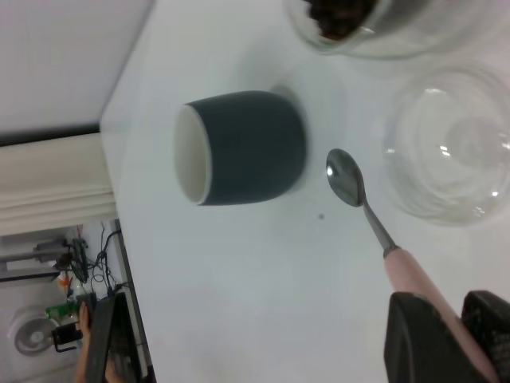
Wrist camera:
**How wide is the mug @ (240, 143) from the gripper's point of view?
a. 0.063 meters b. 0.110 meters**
b. 0.110 meters

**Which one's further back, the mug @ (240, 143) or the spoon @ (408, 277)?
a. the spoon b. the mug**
b. the mug

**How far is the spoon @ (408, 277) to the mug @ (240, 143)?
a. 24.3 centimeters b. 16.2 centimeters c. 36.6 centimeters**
a. 24.3 centimeters

